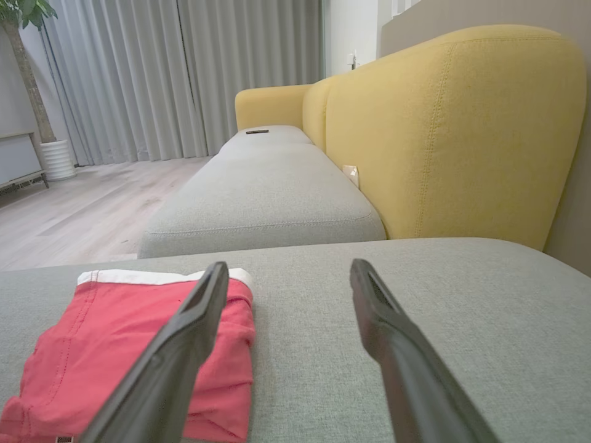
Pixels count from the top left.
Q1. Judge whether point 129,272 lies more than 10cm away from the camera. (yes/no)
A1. yes

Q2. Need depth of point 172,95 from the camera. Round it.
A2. 345cm

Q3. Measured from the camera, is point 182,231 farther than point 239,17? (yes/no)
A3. no

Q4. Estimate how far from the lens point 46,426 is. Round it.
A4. 15cm

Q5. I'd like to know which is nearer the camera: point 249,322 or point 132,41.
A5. point 249,322

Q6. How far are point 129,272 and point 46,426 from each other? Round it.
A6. 14cm

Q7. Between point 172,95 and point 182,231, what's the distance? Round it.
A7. 334cm

